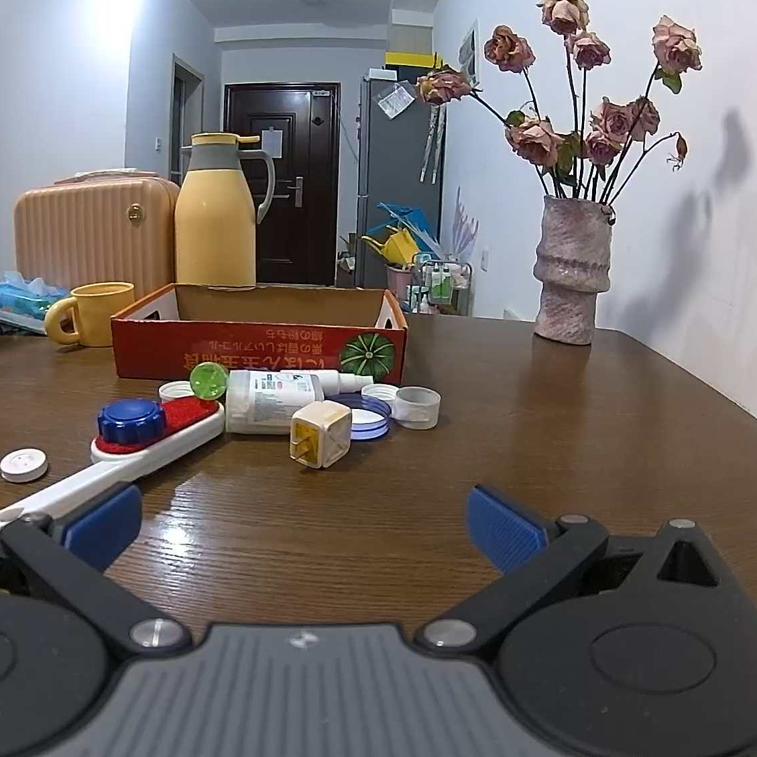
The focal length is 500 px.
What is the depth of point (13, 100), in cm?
260.8
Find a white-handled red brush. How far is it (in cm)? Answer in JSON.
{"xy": [144, 456], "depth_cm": 34.5}
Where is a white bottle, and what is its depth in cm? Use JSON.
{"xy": [271, 402], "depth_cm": 41.4}
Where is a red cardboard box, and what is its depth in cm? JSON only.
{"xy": [258, 348], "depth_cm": 52.5}
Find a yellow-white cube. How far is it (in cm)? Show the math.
Position in the image: (322, 436)
Edges: (318, 469), (322, 402)
Size in pixels = sqrt((322 - 318)^2 + (469 - 402)^2) = 67 px
Actual size: about 5.3 cm
Depth = focal length * actual size / size in pixels = 500 * 5.3 / 67 = 39.6 cm
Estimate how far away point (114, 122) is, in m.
2.648
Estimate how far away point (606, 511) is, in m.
0.318
